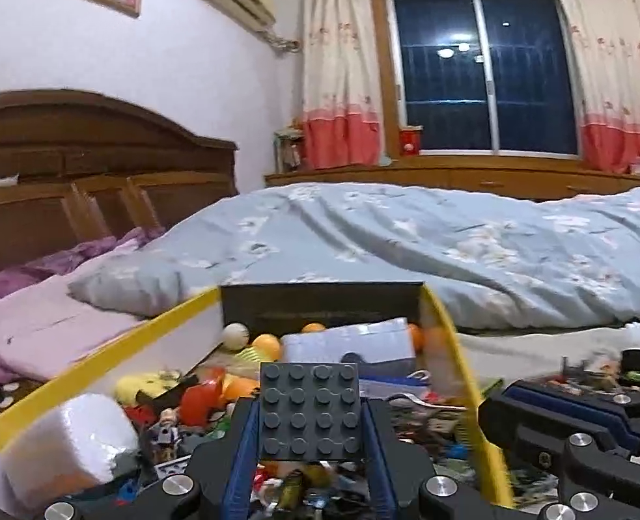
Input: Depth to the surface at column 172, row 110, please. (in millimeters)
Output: 1642
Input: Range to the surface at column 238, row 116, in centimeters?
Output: 224.5
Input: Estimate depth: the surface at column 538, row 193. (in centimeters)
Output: 218.5
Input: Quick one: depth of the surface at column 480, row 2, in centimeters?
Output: 243.4
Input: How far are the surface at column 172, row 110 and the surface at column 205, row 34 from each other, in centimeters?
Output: 58.3
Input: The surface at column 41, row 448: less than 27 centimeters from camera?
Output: yes
